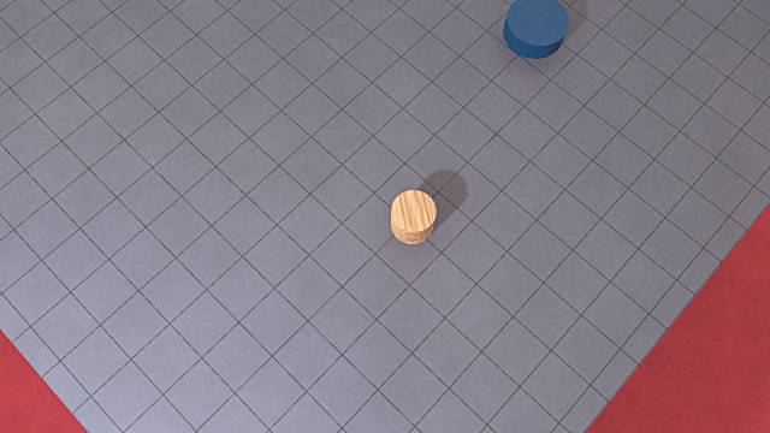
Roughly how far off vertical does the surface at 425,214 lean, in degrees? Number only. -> 90
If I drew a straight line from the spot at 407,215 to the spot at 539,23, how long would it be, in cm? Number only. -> 22.2
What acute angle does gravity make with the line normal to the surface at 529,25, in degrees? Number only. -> 0
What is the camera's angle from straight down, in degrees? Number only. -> 21
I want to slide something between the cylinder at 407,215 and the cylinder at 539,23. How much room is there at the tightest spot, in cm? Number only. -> 17.4
